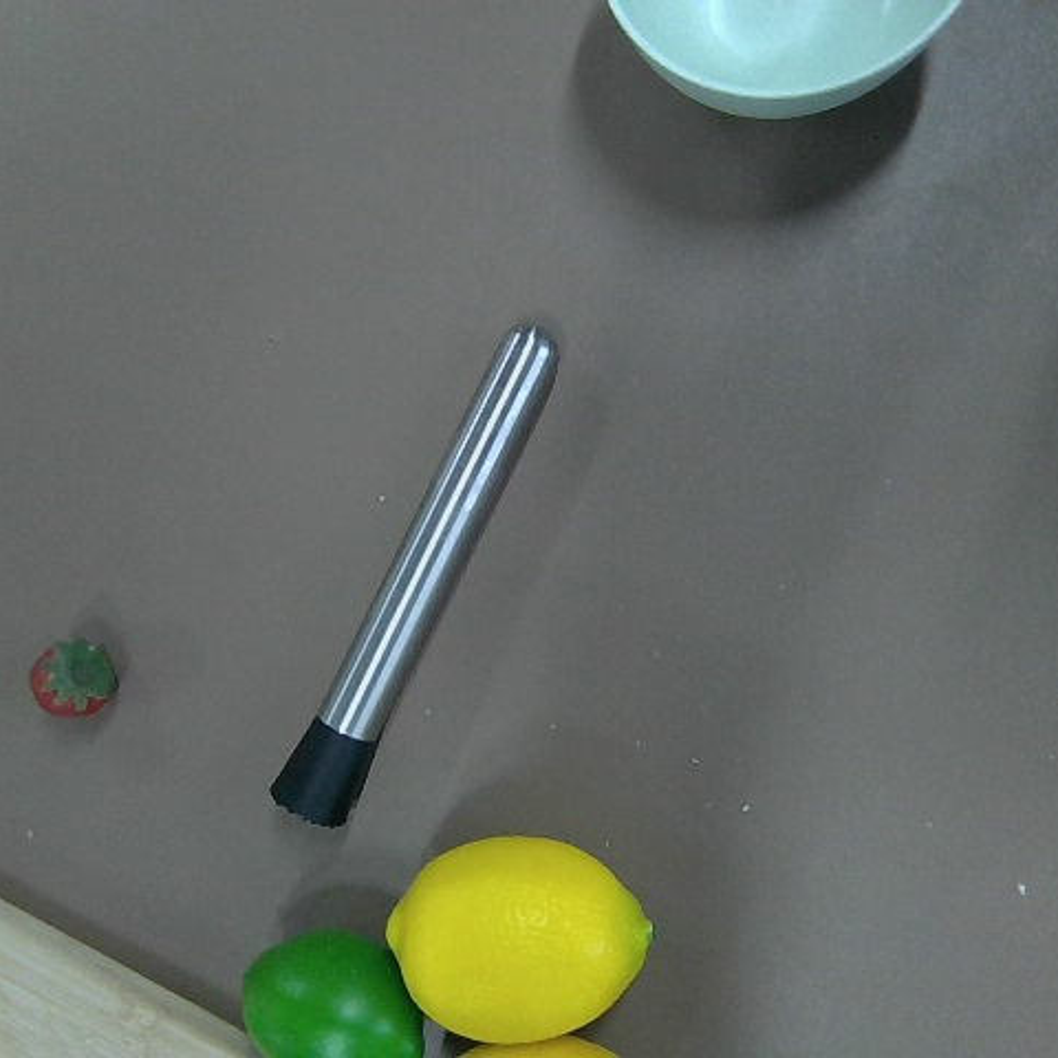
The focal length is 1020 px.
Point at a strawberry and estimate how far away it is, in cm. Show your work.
Location: (73, 673)
Edges: (72, 640), (72, 715)
Apparent span = 715 - 640 = 75 px
Physical span ~ 3.0 cm
Distance from the camera = focal length * physical span / apparent span = 1020 * 3.0 / 75 = 40.8 cm
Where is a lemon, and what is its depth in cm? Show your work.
Location: (514, 935)
Edges: (435, 1018), (594, 859)
Apparent span = sqrt((594 - 435)**2 + (1018 - 859)**2) = 225 px
Physical span ~ 7.4 cm
Distance from the camera = focal length * physical span / apparent span = 1020 * 7.4 / 225 = 33.5 cm
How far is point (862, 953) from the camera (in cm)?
36.5
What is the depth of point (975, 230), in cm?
37.8
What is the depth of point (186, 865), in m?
0.418
